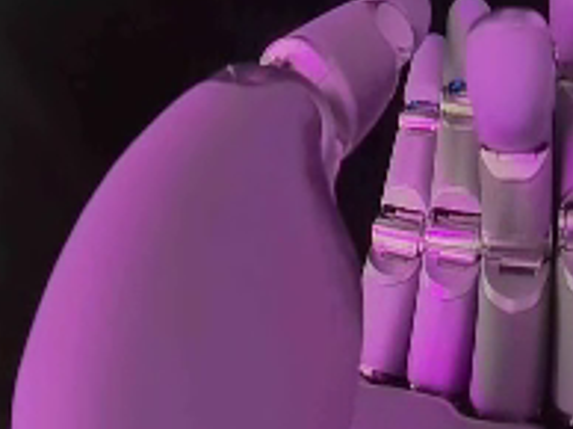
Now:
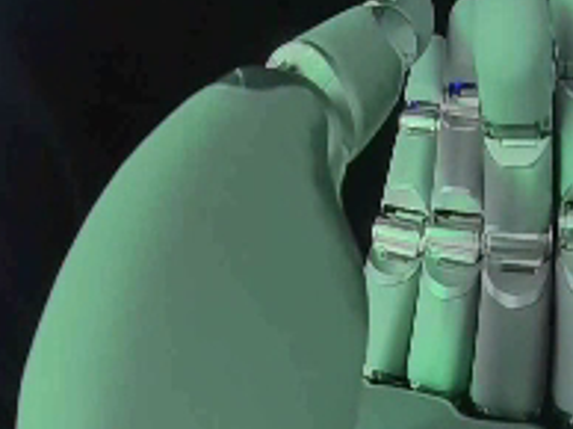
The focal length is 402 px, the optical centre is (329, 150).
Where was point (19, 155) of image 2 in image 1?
[24, 155]
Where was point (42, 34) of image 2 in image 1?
[39, 33]
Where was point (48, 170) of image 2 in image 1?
[55, 165]
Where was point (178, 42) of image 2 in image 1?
[175, 20]
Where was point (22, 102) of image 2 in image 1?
[23, 103]
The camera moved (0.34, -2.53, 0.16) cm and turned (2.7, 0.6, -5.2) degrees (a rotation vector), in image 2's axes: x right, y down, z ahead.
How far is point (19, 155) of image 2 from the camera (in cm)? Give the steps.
In image 1: (24, 155)
Lens distortion: too large to triangulate
Estimated depth ~ 72.1 cm
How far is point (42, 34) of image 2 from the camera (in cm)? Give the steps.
In image 1: (39, 33)
Lens distortion: too large to triangulate
Estimated depth ~ 77.5 cm
